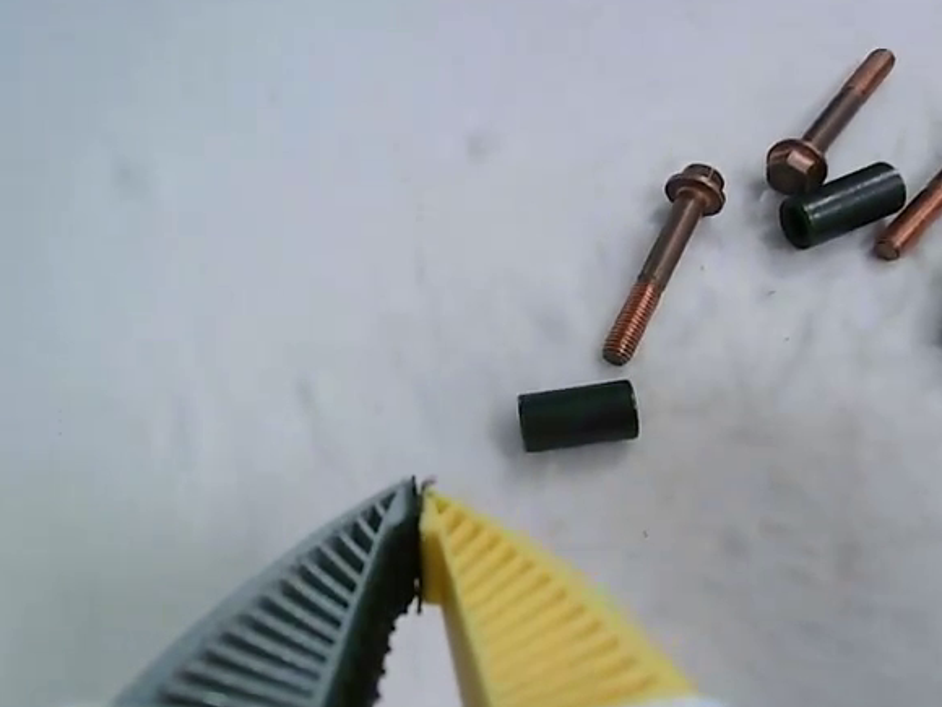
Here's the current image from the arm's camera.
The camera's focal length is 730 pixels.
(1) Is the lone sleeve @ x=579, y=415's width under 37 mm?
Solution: yes
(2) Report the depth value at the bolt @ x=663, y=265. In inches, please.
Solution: 9.2 in, roughly.
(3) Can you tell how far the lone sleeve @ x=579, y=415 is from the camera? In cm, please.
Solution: Around 21.0 cm.
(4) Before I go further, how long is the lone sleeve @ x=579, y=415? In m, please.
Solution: Best guess, 0.034 m.
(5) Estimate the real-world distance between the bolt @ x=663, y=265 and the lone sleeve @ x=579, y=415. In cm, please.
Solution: Estimated: 5.9 cm.
